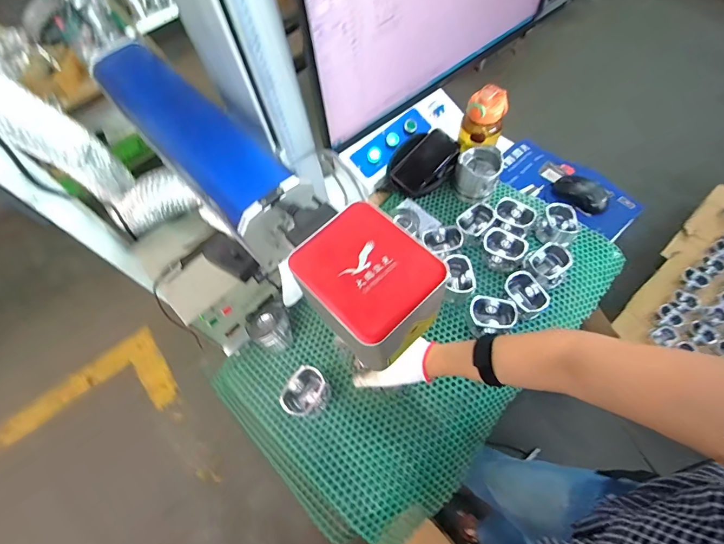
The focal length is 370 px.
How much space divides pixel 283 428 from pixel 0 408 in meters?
1.519

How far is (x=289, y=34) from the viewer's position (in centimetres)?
44.3

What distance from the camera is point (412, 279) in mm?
323

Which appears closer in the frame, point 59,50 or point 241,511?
point 241,511

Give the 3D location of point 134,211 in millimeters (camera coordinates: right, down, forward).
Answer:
(-397, -106, 655)

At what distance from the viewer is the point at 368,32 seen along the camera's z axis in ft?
1.578

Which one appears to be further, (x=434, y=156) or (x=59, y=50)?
(x=59, y=50)

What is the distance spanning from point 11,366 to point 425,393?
67.85 inches

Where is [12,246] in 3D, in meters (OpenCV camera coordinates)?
(-1.578, -0.114, 1.698)

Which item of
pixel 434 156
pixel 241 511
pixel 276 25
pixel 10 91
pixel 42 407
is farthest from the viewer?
pixel 42 407

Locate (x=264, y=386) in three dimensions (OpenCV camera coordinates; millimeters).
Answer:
(-169, 199, 651)

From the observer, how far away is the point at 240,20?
1.312ft

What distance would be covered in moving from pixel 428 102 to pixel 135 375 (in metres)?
1.400

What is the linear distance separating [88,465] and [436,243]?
1453 millimetres

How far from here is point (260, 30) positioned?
16.54 inches

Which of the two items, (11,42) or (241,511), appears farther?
(11,42)

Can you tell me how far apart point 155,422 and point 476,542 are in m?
1.134

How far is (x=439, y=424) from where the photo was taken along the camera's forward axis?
1.956 feet

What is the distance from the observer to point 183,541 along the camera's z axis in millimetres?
1189

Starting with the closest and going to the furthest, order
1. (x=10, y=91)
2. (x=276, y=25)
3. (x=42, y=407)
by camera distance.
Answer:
(x=276, y=25) < (x=10, y=91) < (x=42, y=407)

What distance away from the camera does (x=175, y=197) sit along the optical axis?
1.994 ft

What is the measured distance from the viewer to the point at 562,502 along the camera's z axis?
22.55 inches

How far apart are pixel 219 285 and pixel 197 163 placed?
0.773 ft
